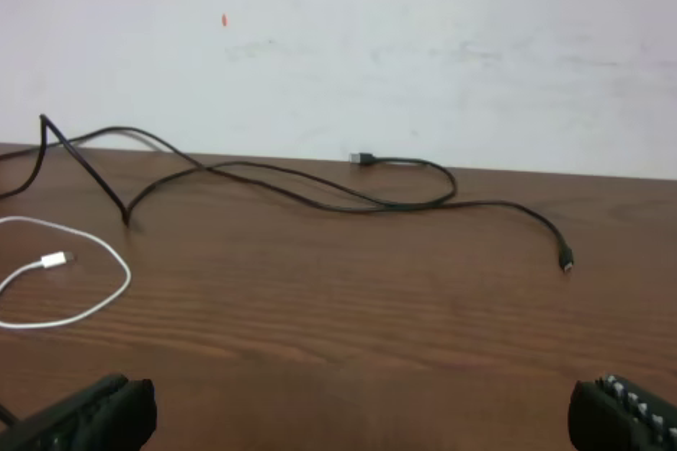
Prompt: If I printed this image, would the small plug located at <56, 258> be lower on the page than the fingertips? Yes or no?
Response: No.

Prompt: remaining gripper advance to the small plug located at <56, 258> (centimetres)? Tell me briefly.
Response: About 28.3 cm, forward only.

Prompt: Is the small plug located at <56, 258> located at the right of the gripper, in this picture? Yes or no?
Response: no

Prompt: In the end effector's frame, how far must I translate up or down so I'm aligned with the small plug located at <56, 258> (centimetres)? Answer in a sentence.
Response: Move 12.3 cm down.

